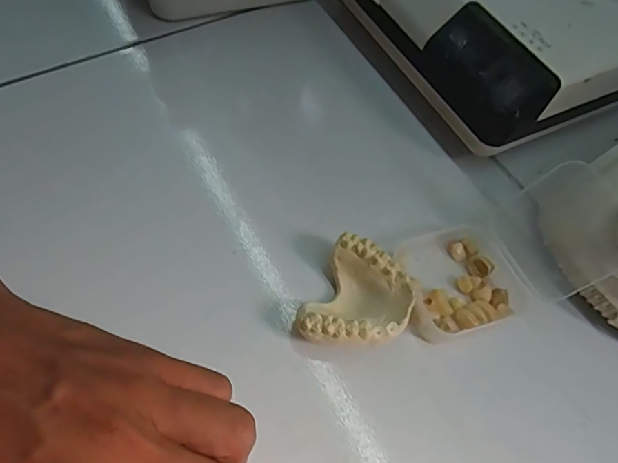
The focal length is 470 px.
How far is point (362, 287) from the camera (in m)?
0.226
